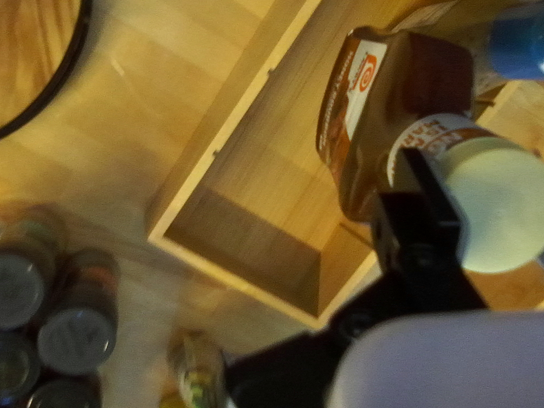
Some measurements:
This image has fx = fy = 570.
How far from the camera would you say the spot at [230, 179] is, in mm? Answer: Roughly 440mm.
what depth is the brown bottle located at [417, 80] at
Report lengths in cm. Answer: Roughly 21.5cm.
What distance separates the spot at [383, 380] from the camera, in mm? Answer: Roughly 84mm.
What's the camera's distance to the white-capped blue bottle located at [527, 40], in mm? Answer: Roughly 275mm.
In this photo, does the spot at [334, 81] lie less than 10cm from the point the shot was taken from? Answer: Nope.
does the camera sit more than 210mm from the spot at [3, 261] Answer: Yep.
